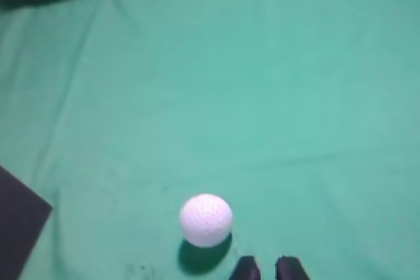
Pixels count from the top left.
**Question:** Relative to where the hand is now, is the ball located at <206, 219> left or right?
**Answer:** Left

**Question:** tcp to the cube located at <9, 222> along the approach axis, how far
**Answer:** 8 inches

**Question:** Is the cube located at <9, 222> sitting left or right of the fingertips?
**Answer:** Left

